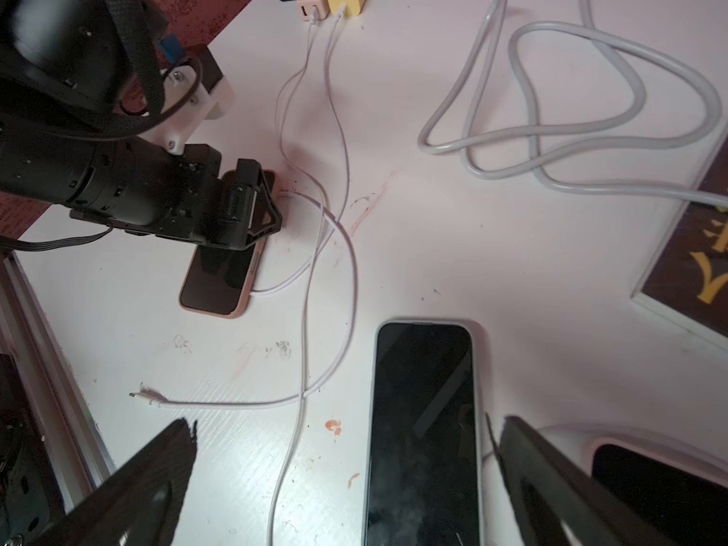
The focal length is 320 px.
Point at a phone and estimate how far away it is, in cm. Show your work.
Pixel: (424, 507)
Edge pixels: (370, 433), (477, 433)
Size in pixels = 477 - 370 = 107 px
True size ≈ 7.1 cm
Distance = focal length · true size / size in pixels = 320 · 7.1 / 107 = 21.2 cm
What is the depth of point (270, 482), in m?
0.243
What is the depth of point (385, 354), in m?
0.244
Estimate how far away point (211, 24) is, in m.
0.547
